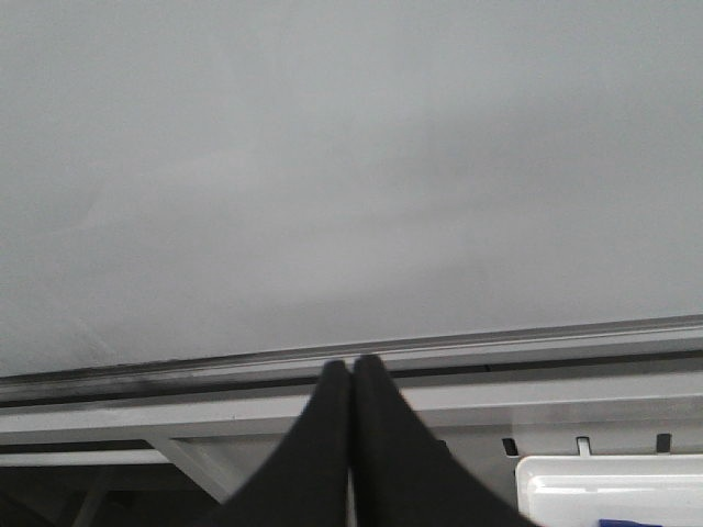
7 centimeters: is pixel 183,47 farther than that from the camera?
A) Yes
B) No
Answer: A
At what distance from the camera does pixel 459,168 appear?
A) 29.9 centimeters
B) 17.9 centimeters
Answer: B
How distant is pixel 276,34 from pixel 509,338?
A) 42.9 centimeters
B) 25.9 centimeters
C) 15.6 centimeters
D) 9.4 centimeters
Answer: C
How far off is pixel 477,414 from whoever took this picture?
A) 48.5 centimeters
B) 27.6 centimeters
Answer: B
